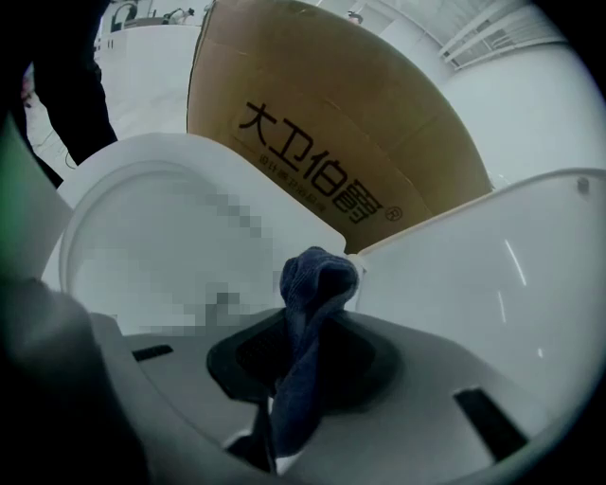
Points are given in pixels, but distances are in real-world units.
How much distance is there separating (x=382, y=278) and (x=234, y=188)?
0.785 ft

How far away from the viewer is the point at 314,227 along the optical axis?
0.704 feet

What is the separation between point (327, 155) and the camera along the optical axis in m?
0.25

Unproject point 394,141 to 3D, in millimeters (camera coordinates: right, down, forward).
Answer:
(141, -158, 181)

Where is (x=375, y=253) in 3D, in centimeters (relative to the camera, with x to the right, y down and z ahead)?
(10.8, 2.1, 21.1)

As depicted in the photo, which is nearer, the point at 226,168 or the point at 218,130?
the point at 226,168

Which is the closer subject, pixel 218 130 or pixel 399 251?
pixel 399 251

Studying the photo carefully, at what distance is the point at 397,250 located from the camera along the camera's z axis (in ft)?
0.58

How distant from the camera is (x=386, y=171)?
222 mm

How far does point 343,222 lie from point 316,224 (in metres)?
0.14

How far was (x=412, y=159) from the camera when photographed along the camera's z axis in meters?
0.19

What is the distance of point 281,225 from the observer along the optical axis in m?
0.20

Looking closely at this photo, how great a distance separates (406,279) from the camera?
144 mm

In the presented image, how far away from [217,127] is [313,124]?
260 mm

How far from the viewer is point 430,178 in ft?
0.62

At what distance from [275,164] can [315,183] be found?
0.10 m

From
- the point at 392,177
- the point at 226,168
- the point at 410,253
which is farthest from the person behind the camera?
the point at 392,177

